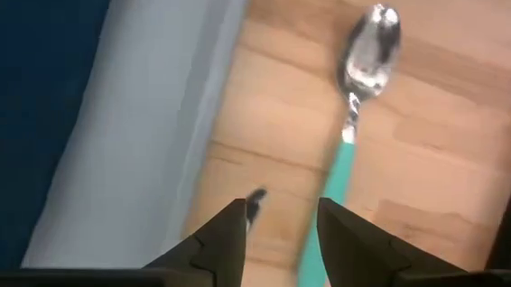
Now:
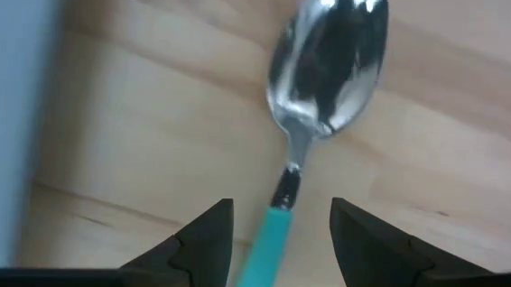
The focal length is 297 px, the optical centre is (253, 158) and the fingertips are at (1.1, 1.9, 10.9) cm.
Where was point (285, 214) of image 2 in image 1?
[351, 147]
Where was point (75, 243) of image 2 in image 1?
[216, 178]
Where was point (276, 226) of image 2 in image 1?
[347, 154]
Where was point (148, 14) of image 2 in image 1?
[268, 31]
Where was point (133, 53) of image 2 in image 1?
[259, 54]
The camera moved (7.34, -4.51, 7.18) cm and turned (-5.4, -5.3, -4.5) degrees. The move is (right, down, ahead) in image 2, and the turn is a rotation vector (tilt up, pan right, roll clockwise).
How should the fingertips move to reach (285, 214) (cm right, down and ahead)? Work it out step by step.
In image 1: (351, 147)
Lens distortion: small
Without the rotation = (351, 147) rotated by (5.4, 5.3, 4.5) degrees = (385, 127)
Shift in x = 385 - 285 = 100 px
Pixels from centre = 385 - 253 = 132 px
Depth = (focal length · move right - pixels from centre · move ahead) / shift = (297 · 7.34 - 132 · 7.18) / 100 = (2179.98 - 947.76) / 100 = 1232.22 / 100 = 12.3 cm
Right of the camera = (x - centre x) · depth / focal length = (285 - 253) · 12.3 / 297 = 1.3 cm
Down from the camera = (y - centre y) · depth / focal length = (214 - 158) · 12.3 / 297 = 2.3 cm
From the fingertips = (right, down, depth) - fingertips = (1.3, 2.3, 12.3) - (1.1, 1.9, 10.9) = (0.2, 0.4, 1.4) cm
Between the fingers? maybe
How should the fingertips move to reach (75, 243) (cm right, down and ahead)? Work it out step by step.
In image 1: (216, 178)
Lens distortion: small
Without the rotation = (216, 178) rotated by (5.4, 5.3, 4.5) degrees = (243, 148)
Shift in x = 243 - 75 = 168 px
Pixels from centre = 243 - 253 = -10 px
Depth = (focal length · move right - pixels from centre · move ahead) / shift = (297 · 7.34 - (-10) · 7.18) / 168 = (2179.98 - (-71.8)) / 168 = 2251.78 / 168 = 13.4 cm
Right of the camera ≈ -8.2 cm
Down from the camera ≈ 3.9 cm
From the fingertips = (right, down, depth) - fingertips = (-8.2, 3.9, 13.4) - (1.1, 1.9, 10.9) = (-9.3, 2.0, 2.5) cm
Between the fingers? no
